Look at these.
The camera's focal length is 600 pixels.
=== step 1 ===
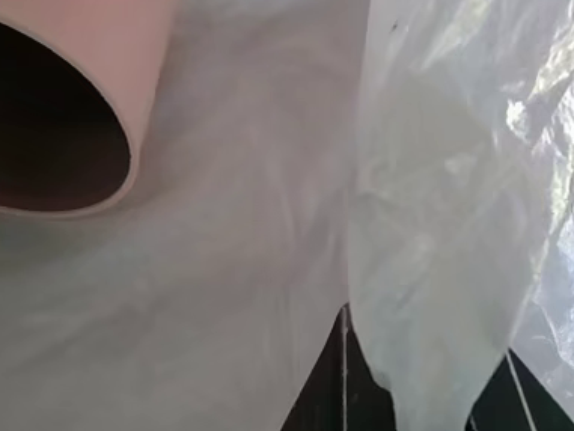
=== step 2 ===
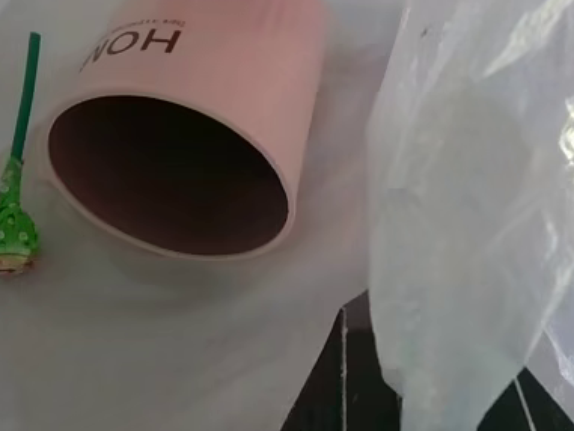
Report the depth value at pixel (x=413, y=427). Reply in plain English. 5.9 cm, roughly.
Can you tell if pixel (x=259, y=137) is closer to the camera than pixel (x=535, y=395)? No.
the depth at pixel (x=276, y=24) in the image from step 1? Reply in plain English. 25.5 cm or so.
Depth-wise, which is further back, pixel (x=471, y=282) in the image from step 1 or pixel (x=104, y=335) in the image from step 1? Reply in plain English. My answer is pixel (x=104, y=335) in the image from step 1.
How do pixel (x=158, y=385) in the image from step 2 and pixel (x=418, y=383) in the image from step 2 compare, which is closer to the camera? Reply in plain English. Closer: pixel (x=418, y=383) in the image from step 2
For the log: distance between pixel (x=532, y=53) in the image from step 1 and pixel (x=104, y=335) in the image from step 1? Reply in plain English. They're about 14.2 cm apart.
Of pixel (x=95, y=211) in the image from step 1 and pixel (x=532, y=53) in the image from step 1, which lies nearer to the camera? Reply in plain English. I'd say pixel (x=532, y=53) in the image from step 1.
